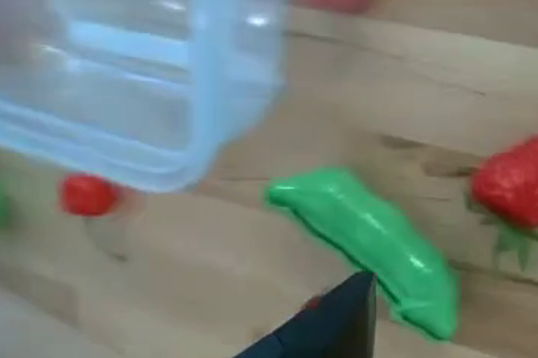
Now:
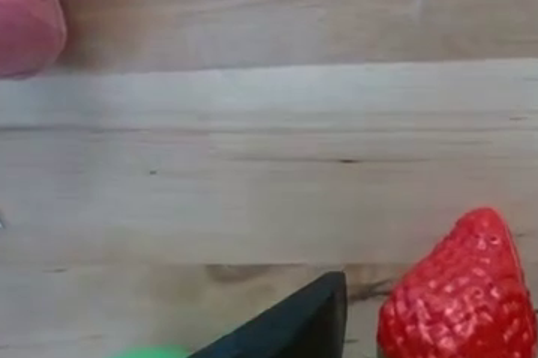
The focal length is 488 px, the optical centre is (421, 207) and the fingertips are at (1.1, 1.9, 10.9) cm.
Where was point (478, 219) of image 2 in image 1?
out of view
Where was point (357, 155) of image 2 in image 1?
[485, 90]
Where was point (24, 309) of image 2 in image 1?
[282, 137]
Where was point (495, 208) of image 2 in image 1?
out of view
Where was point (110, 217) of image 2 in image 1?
[346, 96]
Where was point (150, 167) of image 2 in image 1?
[377, 73]
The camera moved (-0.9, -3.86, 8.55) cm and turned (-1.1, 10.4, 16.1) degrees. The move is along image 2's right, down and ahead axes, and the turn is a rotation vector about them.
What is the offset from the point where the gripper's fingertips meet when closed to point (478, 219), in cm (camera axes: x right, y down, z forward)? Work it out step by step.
In image 1: out of view, so can't triangulate
Depth ≈ 10.1 cm
Right of the camera = (x − centre x) × depth / focal length = (478 − 421) × 10.1 / 488 = 1.2 cm
Down from the camera = (y − centre y) × depth / focal length = (219 − 207) × 10.1 / 488 = 0.2 cm
Offset = (right, down, depth) − fingertips = (1.2, 0.2, 10.1) − (1.1, 1.9, 10.9) = (0.1, -1.7, -0.8) cm
Is that point where the fingertips would close? maybe
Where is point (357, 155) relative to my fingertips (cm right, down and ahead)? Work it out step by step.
In image 1: (485, 90)
Lens distortion: small
Corrected for the turn = (485, 90) rotated by (1.1, -10.4, -16.1) degrees = (361, 79)
Disparity in y = 79 − 155 = -76 px
Pixels from centre = 79 − 207 = -128 px
Depth = (focal length × move down − pixels from centre × move ahead) / disparity = (488 × (-3.86) − (-128) × 8.55) / (-76) = (-1883.68 − (-1094.4)) / (-76) = -789.28 / (-76) = 10.4 cm
Right of the camera = (x − centre x) × depth / focal length = (357 − 421) × 10.4 / 488 = -1.4 cm
Down from the camera = (y − centre y) × depth / focal length = (155 − 207) × 10.4 / 488 = -1.1 cm
Offset = (right, down, depth) − fingertips = (-1.4, -1.1, 10.4) − (1.1, 1.9, 10.9) = (-2.5, -3.0, -0.5) cm
Is that point where the fingertips would close? no
